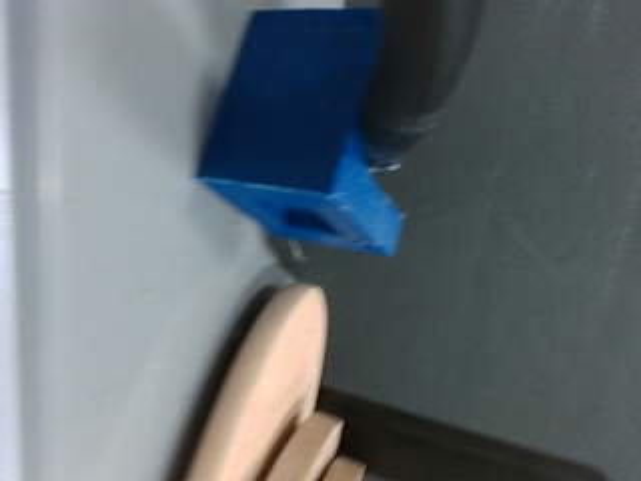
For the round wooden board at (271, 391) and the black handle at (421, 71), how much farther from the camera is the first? 10.1 centimeters.
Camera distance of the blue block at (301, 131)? 14.3 centimeters.
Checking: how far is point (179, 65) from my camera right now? 13.4 centimeters.
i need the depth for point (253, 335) 19.6 centimeters.
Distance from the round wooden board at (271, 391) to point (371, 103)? 11.3 centimeters.
